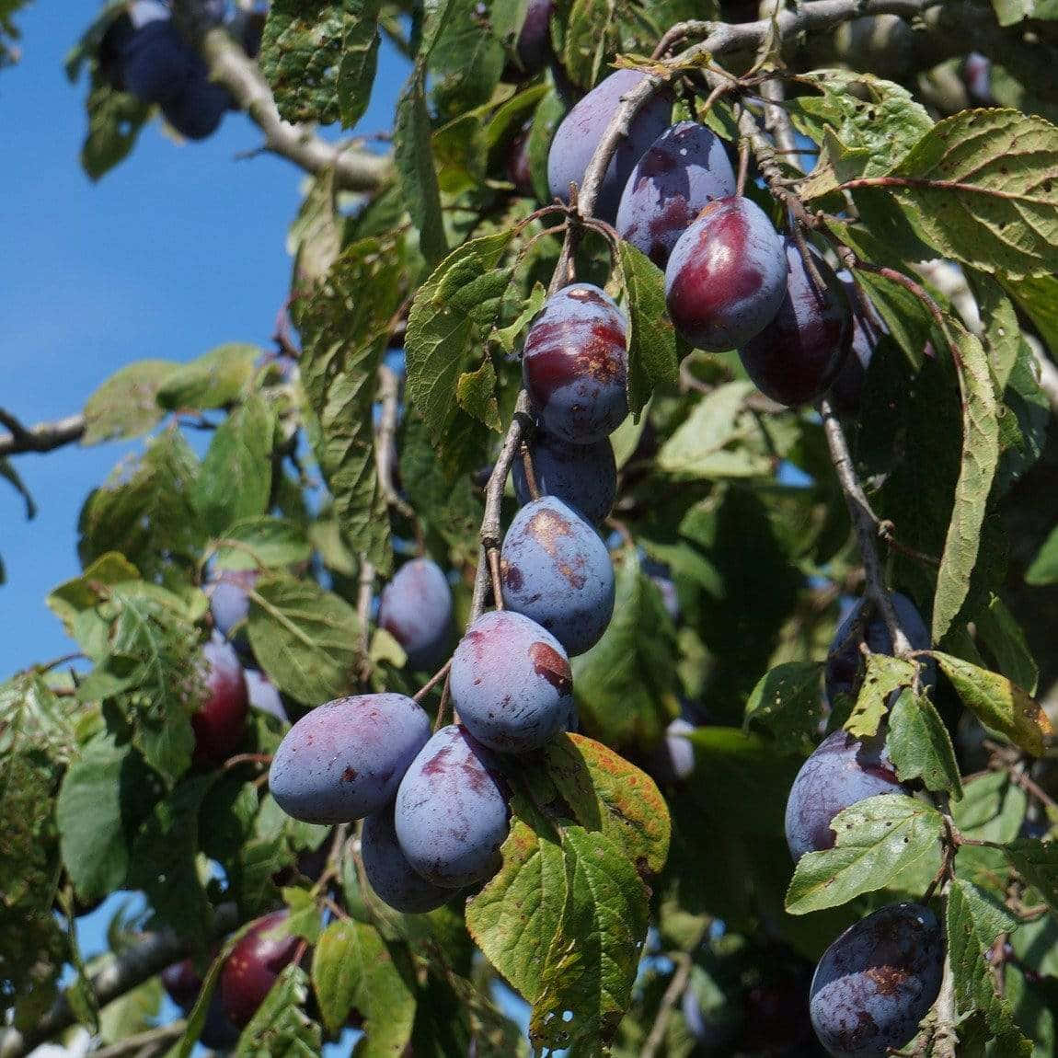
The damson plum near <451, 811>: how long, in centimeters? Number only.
3.9

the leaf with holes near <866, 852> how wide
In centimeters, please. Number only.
2.2

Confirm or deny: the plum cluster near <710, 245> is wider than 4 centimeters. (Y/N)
Y

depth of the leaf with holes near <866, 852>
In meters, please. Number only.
0.513

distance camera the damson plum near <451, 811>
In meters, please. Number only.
0.491

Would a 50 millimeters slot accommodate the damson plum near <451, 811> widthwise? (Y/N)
Y

